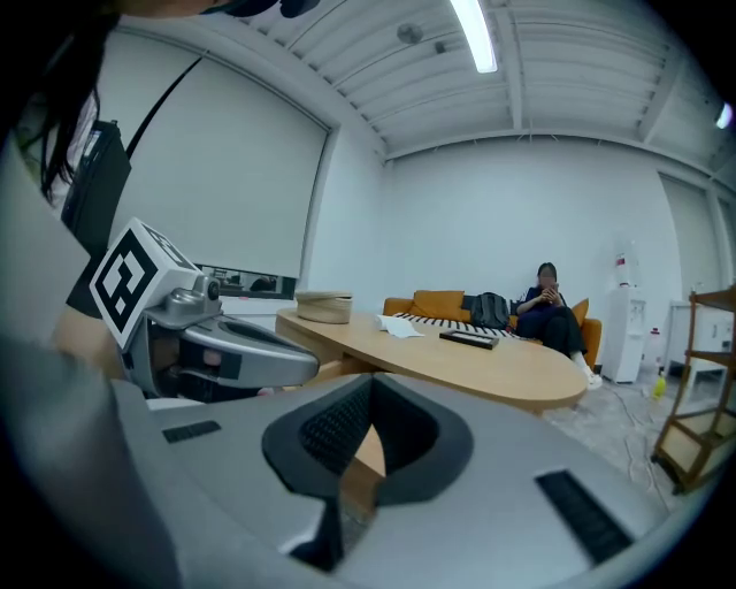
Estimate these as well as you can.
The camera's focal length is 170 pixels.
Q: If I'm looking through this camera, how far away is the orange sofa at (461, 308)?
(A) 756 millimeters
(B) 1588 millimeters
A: B
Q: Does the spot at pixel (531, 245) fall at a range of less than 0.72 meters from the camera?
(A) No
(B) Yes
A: A
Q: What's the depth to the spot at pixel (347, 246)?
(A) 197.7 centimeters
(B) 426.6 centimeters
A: A
